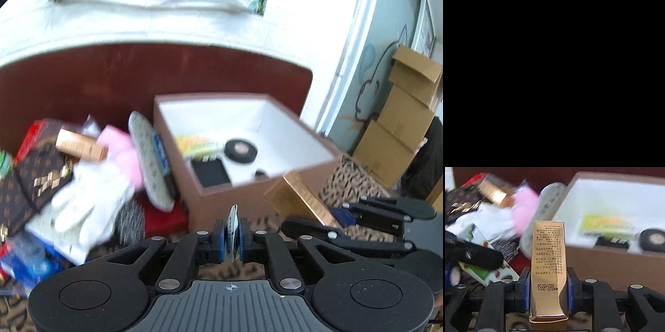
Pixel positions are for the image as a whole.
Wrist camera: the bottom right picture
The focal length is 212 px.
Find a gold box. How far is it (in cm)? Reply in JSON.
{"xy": [548, 261], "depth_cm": 12.7}
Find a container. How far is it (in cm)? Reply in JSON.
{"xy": [656, 278], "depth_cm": 22.8}
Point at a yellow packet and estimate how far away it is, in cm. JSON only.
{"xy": [605, 225], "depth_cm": 45.4}
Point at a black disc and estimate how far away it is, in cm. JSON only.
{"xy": [656, 240], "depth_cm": 39.1}
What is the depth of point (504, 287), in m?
0.093
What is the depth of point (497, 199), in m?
0.393
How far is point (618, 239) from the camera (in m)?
0.430
